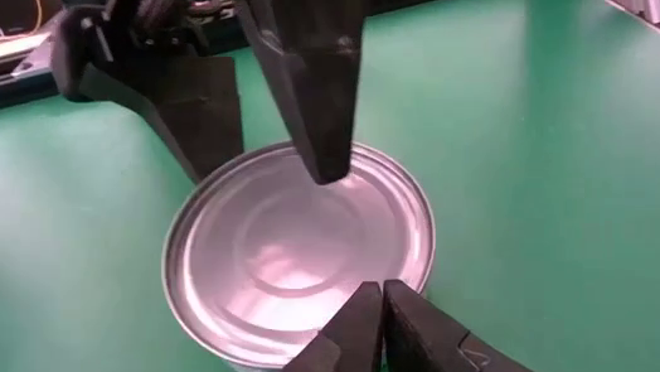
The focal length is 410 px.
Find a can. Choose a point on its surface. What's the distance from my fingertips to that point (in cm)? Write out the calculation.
Where the fingertips would meet: at (384, 298), depth: about 11.0 cm
Can: at (280, 240), depth: about 12.1 cm
Forward = object depth - fingertip depth = 12.1 - 11.0 = 1.1 cm
Right of the fingertips: about -3.0 cm
Down from the fingertips: about -1.5 cm
Total distance = sqrt(forward^2 + right^2 + down^2) = sqrt(1.1^2 + (-3.0)^2 + (-1.5)^2) = 3.5 cm
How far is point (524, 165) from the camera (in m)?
0.162
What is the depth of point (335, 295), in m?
0.109
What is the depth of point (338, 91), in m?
0.103
